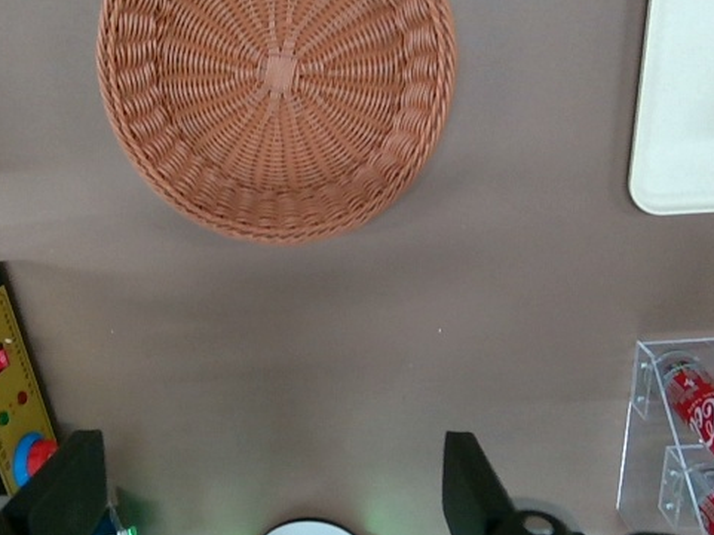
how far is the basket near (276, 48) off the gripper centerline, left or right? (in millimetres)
left by 25
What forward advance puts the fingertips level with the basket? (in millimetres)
377
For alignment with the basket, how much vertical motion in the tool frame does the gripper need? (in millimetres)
up by 175
